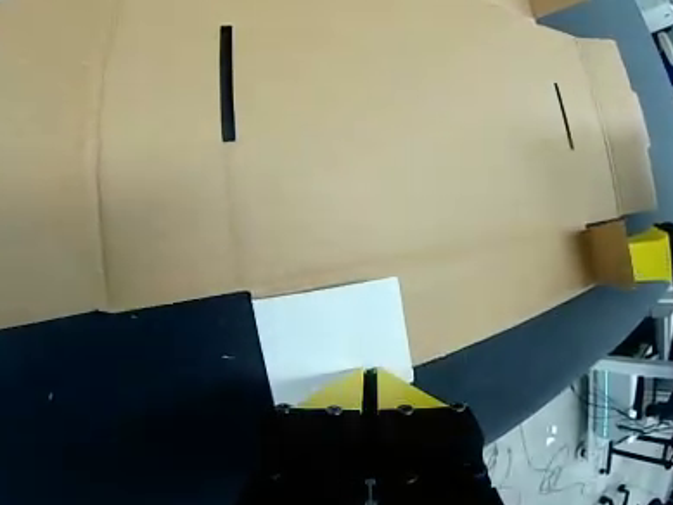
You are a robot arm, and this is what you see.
[request] Camera-to-spot at (104, 180) range in millimetres? Format: JSON
[reply] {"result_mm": 88}
[request] what is distance between the spot at (644, 173) and the spot at (104, 180)
(in millimetres) Format: JSON
[reply] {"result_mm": 300}
[request] How far is it from the spot at (234, 206) over to the spot at (179, 125) in millimetres? Format: JSON
[reply] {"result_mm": 31}
[request] Camera-to-spot at (549, 37) range in millimetres? Format: JSON
[reply] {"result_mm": 184}
[request] What depth does the camera see the spot at (120, 21) at in millimetres? Format: JSON
[reply] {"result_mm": 89}
